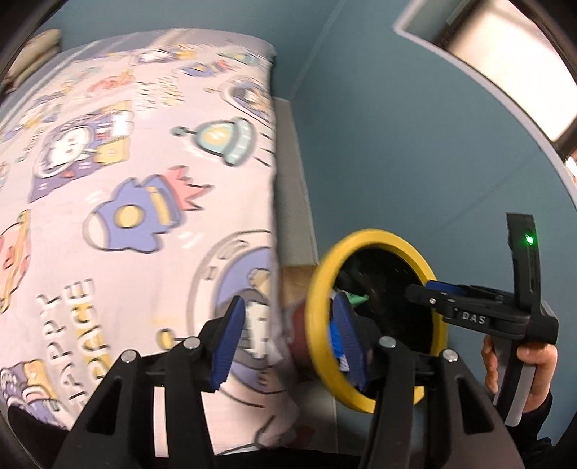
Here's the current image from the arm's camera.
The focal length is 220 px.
**Question:** Ranking pixel (240,147) and pixel (355,128) by distance from the camera, which comes out farther?
**Answer:** Pixel (355,128).

**Question:** the camera and pixel (281,367) less than 14 centimetres apart? Yes or no?
**Answer:** No.

**Question:** Could you tell me how far apart pixel (175,382) and pixel (237,260) really are?
**Answer:** 24.3 centimetres.

**Question:** Is pixel (175,382) less than 2.9 centimetres from the camera? Yes or no?
**Answer:** No.

**Question:** Need depth of pixel (196,136) from the camera.
**Answer:** 36.9 centimetres.

**Question:** Check: pixel (332,271) nearer than 20 centimetres to camera? Yes or no?
**Answer:** No.

**Question:** How far from the camera would you say pixel (237,260) is?
**Answer:** 29.5 centimetres.

**Question:** Can you estimate how far pixel (281,367) is from pixel (196,136)?
**Answer:** 42.6 centimetres.

